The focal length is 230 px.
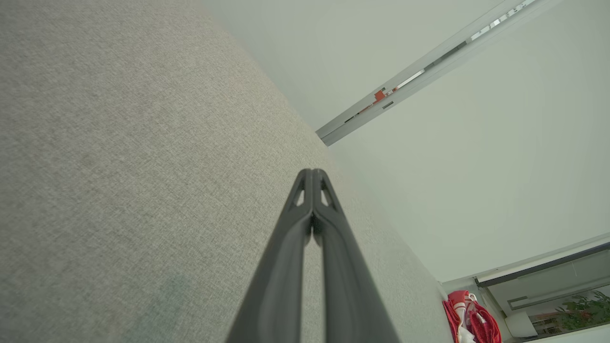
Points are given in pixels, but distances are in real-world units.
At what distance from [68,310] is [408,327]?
1.285 ft

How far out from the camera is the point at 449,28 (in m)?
0.587

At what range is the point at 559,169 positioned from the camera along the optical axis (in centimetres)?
73.5

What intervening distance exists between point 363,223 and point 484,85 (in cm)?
57.6

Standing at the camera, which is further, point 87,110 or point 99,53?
point 99,53

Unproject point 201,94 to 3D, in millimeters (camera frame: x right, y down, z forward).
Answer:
(-109, -74, 246)

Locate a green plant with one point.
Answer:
[583,309]

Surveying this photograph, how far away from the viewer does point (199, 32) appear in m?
0.311

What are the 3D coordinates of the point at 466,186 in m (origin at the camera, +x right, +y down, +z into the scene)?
(0.574, 0.080, 0.820)

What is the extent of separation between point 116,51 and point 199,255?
187 mm

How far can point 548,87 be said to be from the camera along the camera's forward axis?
619mm

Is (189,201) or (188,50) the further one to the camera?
(188,50)

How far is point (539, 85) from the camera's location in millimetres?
620

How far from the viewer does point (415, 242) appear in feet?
3.286

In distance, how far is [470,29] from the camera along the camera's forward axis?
0.582 m

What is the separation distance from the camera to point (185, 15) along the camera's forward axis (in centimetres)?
31.0

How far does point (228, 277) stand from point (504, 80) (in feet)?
2.713

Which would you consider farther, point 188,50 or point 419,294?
point 419,294
